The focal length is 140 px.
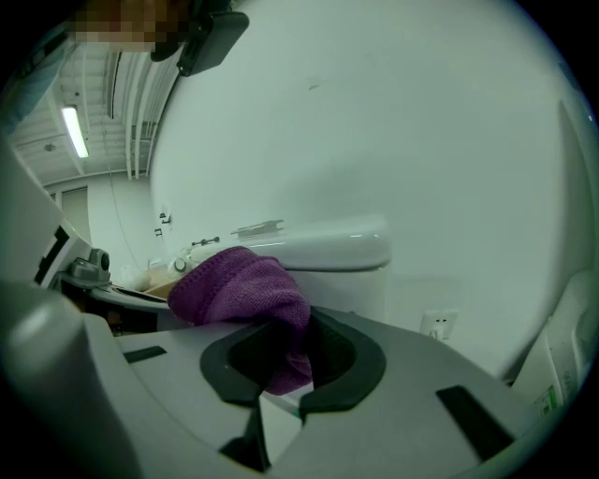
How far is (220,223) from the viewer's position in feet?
1.89

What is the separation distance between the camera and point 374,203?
0.25 metres

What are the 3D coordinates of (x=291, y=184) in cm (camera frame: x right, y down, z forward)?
(-1.8, -13.3, 34.4)

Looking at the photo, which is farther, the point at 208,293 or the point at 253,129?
the point at 253,129

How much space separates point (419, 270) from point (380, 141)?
263 millimetres

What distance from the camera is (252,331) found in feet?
0.22

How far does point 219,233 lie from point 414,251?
69.7 centimetres

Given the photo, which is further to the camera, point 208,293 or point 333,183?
point 333,183

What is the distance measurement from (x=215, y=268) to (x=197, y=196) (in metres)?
0.81

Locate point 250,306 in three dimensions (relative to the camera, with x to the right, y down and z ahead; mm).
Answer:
(-32, 45, 84)

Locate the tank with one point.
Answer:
(328, 248)

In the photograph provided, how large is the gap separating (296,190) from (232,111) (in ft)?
1.46

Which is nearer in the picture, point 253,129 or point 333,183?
point 333,183

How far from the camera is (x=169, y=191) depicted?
42.19 inches

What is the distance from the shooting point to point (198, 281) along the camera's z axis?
0.10 meters

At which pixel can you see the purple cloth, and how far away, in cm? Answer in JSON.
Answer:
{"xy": [243, 290], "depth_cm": 9.0}

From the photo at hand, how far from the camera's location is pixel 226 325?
0.07 meters

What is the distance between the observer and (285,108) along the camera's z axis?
0.981 ft

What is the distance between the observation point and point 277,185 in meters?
0.37
